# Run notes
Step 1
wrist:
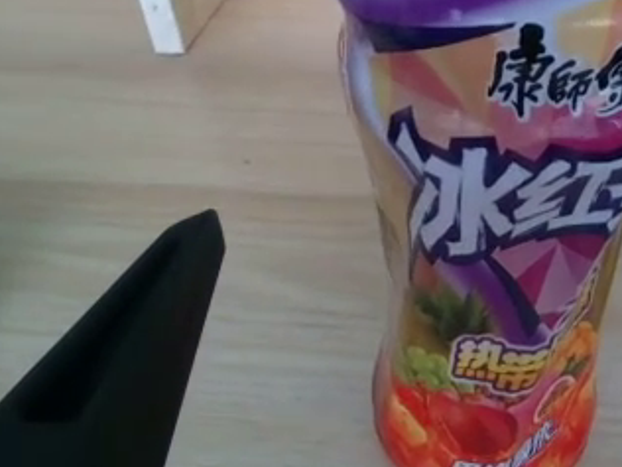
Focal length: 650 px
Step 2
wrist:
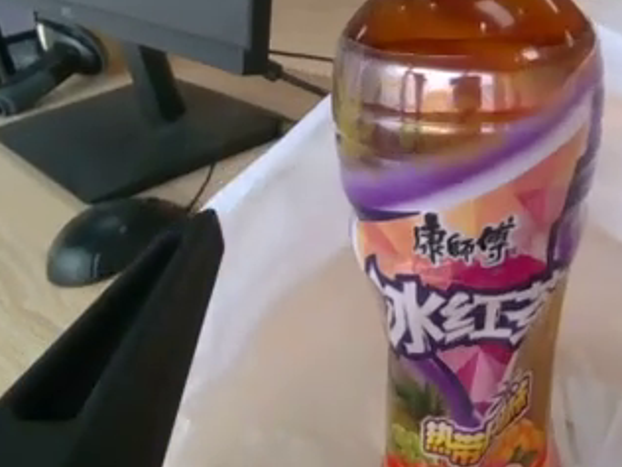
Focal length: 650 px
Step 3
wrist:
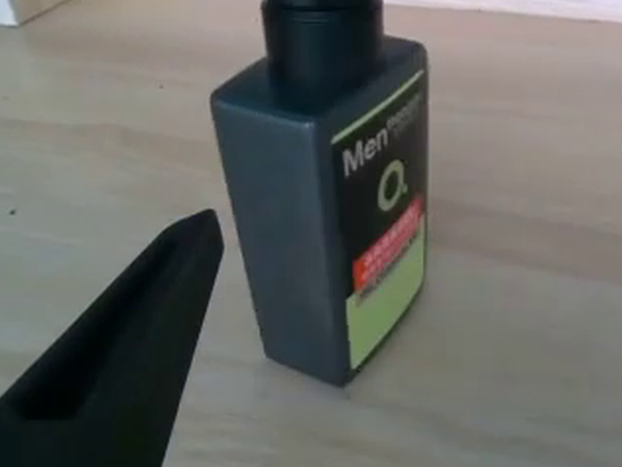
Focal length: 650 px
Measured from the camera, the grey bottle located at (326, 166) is 165 mm away.
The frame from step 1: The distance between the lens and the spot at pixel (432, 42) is 77 mm.
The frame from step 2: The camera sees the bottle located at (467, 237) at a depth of 134 mm.
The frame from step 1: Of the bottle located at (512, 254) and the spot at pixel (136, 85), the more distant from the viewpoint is the spot at pixel (136, 85).
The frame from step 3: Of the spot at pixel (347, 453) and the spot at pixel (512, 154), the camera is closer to the spot at pixel (347, 453).
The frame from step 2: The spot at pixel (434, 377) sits 163 mm from the camera.
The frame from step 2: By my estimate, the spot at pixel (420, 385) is 167 mm from the camera.
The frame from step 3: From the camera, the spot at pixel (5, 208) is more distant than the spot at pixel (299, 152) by 163 mm.
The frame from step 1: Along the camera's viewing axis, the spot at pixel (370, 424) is 204 mm out.
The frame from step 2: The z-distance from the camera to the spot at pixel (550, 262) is 142 mm.
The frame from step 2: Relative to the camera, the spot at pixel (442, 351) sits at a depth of 156 mm.
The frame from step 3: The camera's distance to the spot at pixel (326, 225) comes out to 176 mm.
